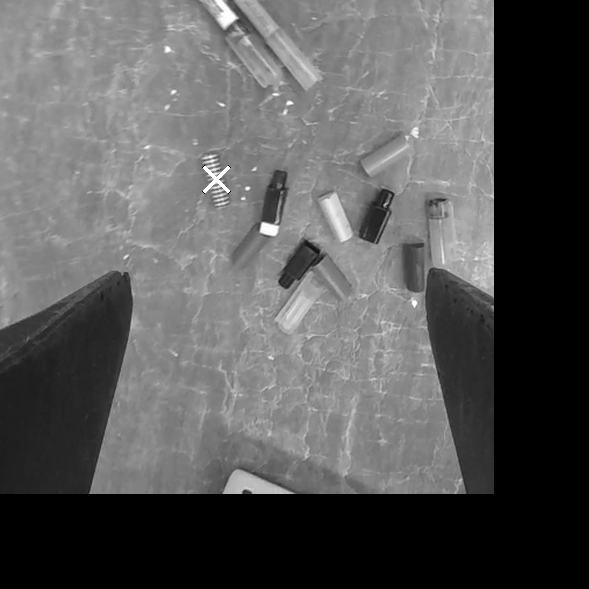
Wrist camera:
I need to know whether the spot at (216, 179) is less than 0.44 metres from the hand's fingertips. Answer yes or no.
Yes.
